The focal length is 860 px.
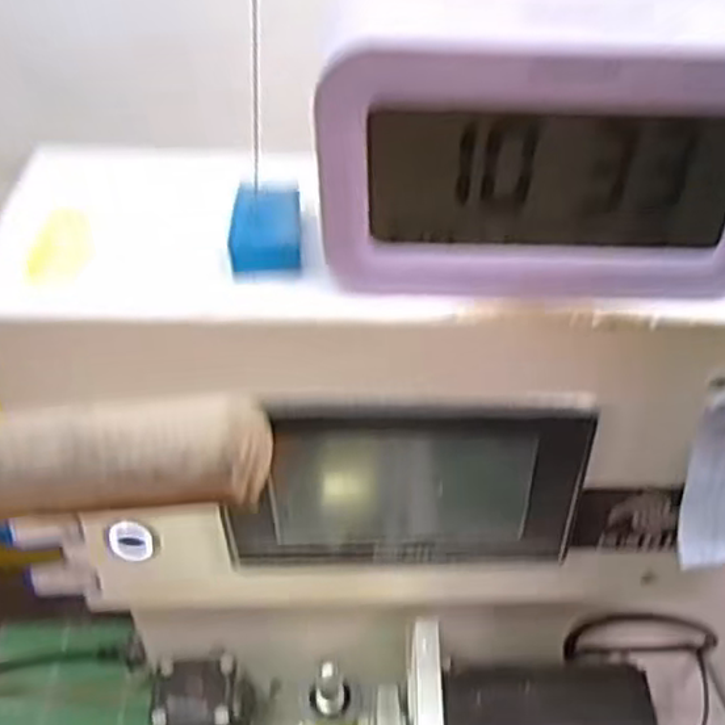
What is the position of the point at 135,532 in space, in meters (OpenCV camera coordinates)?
(-0.089, 0.069, 0.347)

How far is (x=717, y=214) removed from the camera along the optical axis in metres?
0.266

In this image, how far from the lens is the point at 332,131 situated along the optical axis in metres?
0.254

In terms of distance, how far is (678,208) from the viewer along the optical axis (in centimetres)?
26.6

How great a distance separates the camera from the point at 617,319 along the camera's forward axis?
10.96 inches

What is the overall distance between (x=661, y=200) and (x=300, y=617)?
0.290 meters

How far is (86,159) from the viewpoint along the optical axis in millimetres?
357

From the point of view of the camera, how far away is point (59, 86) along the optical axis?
52.2 cm

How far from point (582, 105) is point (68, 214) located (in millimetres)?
181

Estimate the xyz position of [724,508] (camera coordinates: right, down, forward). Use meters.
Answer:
(0.141, 0.057, 0.318)

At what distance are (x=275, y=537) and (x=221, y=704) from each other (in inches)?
5.58

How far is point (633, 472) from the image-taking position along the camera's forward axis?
0.316 meters

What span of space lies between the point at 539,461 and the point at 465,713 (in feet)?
0.546

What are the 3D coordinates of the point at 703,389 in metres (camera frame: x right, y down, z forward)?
(0.119, 0.010, 0.293)

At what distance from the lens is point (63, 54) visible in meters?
0.513

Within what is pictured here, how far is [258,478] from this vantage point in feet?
0.592
